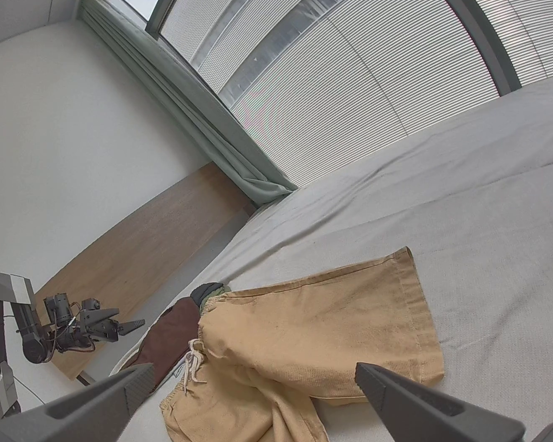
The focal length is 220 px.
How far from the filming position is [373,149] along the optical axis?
1.11 meters

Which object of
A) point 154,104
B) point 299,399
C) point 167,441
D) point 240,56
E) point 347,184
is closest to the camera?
point 299,399

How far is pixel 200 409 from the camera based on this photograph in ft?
0.85

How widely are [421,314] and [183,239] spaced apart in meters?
1.15

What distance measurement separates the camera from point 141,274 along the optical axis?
0.92 m

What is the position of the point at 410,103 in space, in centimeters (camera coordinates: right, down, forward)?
(64.1, -57.4, 91.3)

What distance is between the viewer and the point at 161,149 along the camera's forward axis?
4.221 ft

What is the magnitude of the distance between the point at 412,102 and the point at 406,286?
3.404 feet

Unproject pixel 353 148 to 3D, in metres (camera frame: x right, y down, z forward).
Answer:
(0.415, -0.397, 1.151)

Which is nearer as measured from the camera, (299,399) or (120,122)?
(299,399)

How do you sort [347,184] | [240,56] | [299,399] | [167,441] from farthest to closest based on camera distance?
[240,56] > [347,184] > [167,441] > [299,399]

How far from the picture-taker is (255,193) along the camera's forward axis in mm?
1403

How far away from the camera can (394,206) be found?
18.31 inches

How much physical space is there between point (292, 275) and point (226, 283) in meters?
0.31

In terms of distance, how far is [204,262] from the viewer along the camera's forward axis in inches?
46.80

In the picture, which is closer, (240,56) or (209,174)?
(240,56)

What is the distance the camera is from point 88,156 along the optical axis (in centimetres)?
95.5

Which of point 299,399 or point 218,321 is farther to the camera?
point 218,321

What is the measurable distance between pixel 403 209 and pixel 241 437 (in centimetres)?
48.7

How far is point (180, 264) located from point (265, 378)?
979 millimetres

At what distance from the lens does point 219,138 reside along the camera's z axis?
1.32 metres

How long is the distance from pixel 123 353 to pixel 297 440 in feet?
3.33

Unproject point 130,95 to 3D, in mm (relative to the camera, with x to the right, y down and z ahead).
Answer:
(-991, -932, 1251)
